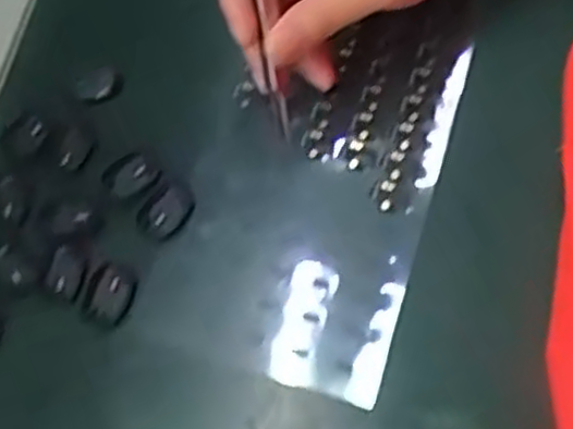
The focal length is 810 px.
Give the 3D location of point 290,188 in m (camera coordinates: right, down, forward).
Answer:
(0.002, -0.012, 0.376)

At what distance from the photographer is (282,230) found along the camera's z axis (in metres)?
0.367

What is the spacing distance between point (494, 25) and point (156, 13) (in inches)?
10.04

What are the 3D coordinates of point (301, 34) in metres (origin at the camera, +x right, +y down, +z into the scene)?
(0.006, -0.077, 0.340)

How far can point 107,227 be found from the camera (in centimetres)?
37.5

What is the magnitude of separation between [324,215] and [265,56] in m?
0.077

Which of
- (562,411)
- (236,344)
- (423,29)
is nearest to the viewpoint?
(562,411)

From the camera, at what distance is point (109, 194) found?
1.244ft

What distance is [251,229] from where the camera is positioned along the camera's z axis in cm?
36.9

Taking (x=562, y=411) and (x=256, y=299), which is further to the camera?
(x=256, y=299)

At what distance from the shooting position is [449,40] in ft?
1.287

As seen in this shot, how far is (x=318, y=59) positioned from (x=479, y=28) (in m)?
0.089

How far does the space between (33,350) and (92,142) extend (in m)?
0.100

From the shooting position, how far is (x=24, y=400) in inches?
13.96

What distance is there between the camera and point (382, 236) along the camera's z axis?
35.9 centimetres

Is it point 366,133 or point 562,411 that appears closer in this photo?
point 562,411

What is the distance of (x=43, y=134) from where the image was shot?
394 millimetres

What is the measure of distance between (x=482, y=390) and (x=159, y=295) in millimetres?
145

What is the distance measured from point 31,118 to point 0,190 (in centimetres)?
3.7

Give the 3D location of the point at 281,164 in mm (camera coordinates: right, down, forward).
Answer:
(-2, -24, 382)

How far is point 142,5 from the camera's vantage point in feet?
1.780

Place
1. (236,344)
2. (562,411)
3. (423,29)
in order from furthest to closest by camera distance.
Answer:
(423,29) → (236,344) → (562,411)
